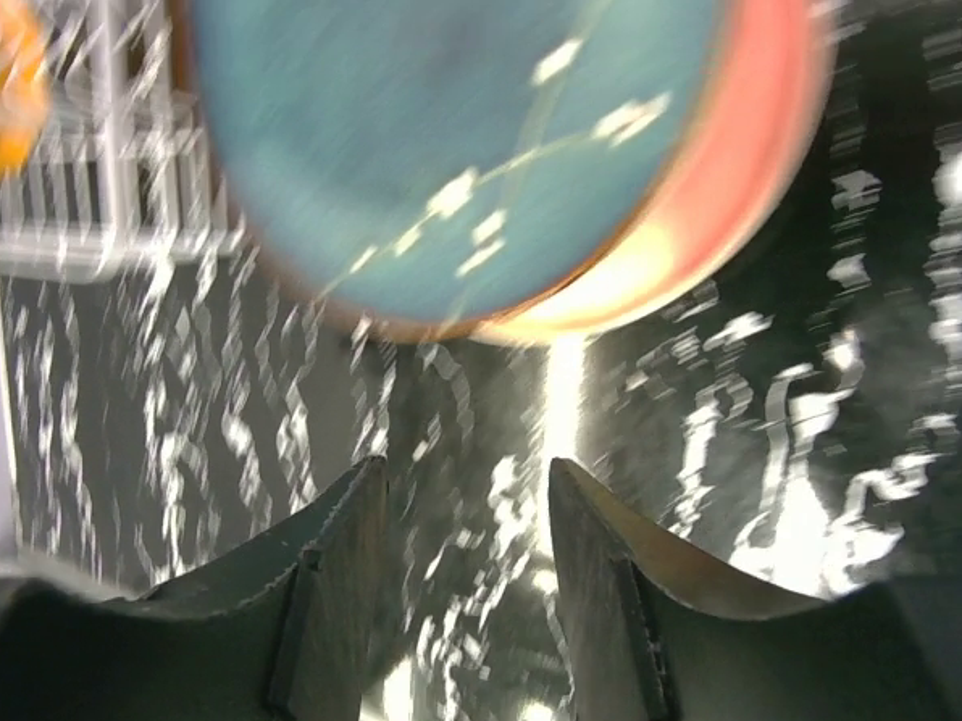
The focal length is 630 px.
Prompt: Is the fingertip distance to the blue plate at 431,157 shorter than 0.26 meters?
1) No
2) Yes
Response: 2

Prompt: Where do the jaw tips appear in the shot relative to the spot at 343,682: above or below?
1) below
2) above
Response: 2

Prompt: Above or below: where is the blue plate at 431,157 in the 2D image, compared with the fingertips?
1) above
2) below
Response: 1

